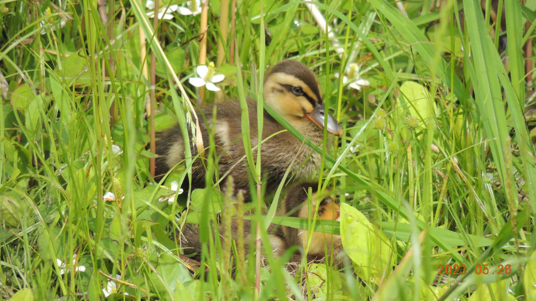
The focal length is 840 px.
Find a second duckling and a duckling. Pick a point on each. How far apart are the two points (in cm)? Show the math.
Second duckling: at (284, 232), depth ~ 62.8 cm
Duckling: at (275, 150), depth ~ 67.3 cm
Gap in the image plane ~ 6.2 cm
Depth gap = 67.3 - 62.8 = 4.5 cm
Straight-line distance = sqrt(gap in the image plane**2 + depth gap**2) = sqrt(6.2**2 + 4.5**2) = 7.7 cm
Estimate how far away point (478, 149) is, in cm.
58.5
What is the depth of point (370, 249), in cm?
52.9
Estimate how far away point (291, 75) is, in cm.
69.0
